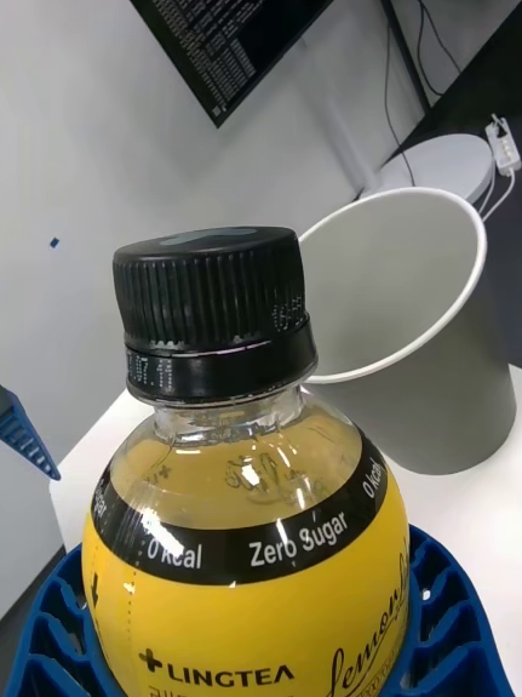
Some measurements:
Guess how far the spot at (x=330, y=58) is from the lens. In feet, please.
6.2 ft
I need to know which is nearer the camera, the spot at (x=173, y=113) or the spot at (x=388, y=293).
The spot at (x=388, y=293)
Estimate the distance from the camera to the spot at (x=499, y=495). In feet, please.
1.5 ft
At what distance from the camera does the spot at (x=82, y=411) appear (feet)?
5.9 ft
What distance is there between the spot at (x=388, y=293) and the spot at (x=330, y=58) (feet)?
5.7 ft
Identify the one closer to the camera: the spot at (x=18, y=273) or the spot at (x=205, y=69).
The spot at (x=205, y=69)
